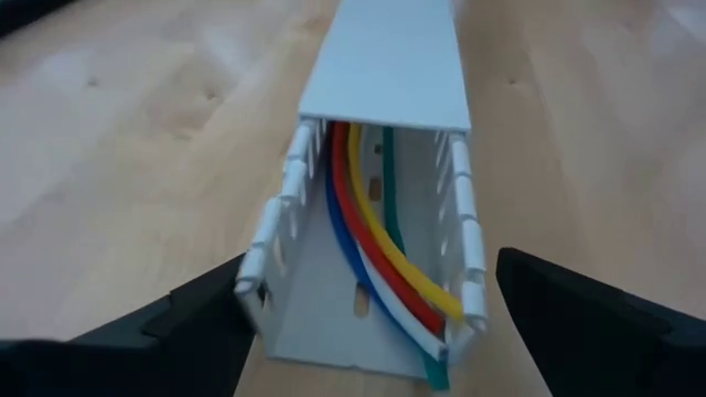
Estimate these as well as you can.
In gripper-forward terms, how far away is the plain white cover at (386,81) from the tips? 3.2 cm.
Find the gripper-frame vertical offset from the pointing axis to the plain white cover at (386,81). Up: 5.3 cm.
